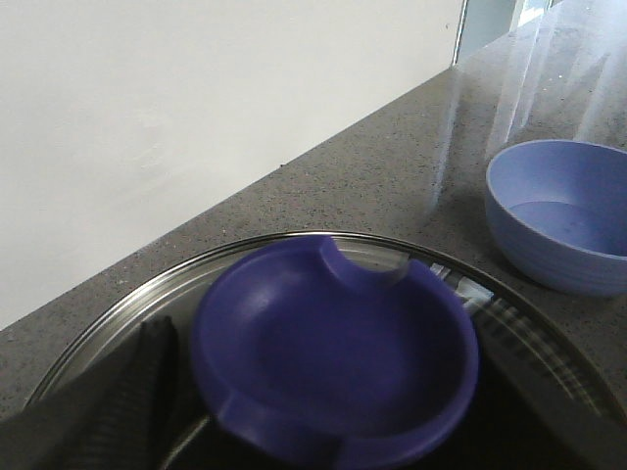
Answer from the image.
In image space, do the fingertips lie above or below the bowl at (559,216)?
below
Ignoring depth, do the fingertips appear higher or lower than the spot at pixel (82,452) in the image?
higher
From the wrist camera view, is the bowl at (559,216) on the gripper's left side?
no
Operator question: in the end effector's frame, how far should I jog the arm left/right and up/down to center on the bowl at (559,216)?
right 0.212 m, down 0.073 m
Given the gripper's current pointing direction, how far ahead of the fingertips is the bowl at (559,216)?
0.284 m
